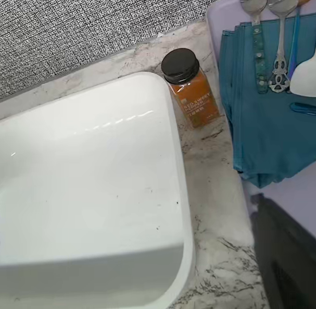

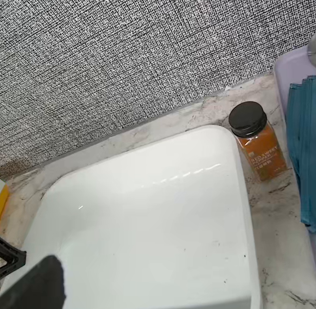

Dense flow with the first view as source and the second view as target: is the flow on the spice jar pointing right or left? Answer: right
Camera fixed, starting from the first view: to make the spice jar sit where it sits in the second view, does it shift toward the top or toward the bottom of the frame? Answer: toward the bottom
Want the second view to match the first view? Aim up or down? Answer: down
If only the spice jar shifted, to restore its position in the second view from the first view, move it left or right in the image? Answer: right
